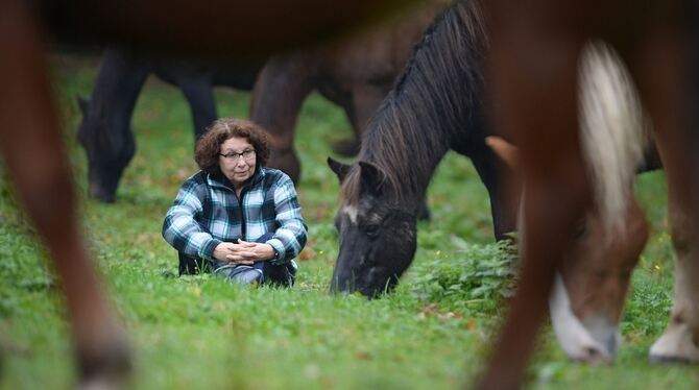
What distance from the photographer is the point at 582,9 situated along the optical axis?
758 cm

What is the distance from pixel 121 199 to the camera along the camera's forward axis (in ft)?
90.8

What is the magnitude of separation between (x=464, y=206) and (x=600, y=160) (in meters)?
20.8

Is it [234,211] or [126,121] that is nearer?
[234,211]

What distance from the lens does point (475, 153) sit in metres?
17.2

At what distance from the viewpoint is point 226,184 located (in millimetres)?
14945

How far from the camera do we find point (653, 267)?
2045 centimetres

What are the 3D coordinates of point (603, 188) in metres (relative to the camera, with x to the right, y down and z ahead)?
(1.02, -0.03, 9.60)

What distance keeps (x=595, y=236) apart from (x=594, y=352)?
666 mm

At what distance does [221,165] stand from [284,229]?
2.10ft

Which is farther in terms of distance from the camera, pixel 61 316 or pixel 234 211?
pixel 234 211

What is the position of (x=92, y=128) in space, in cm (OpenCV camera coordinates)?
(-296, -76, 2750)

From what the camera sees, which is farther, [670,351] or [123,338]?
[670,351]

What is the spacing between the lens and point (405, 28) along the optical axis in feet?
82.3

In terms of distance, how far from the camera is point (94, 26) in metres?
7.74

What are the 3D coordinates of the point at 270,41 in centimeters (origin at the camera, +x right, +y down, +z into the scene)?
(-26, -50, 783)

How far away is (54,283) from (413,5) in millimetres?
3695

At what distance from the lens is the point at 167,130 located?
39469 millimetres

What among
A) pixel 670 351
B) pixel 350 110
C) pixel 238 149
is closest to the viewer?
pixel 670 351

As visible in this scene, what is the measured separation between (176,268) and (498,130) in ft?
7.87

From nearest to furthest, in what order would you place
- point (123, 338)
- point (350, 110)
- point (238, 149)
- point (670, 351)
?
point (123, 338), point (670, 351), point (238, 149), point (350, 110)

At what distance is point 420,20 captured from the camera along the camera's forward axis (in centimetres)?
2505

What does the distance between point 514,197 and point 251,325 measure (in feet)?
19.6
